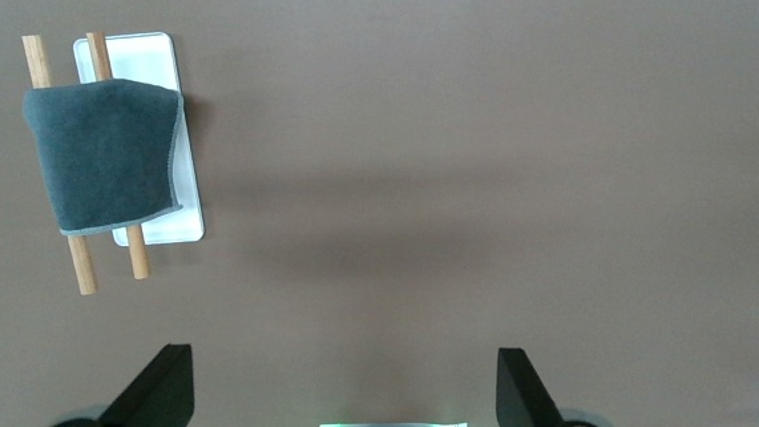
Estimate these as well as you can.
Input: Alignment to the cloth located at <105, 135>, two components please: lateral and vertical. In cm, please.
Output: 24.2 cm to the left, 5.9 cm up
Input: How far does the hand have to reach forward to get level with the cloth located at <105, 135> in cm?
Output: approximately 31.2 cm
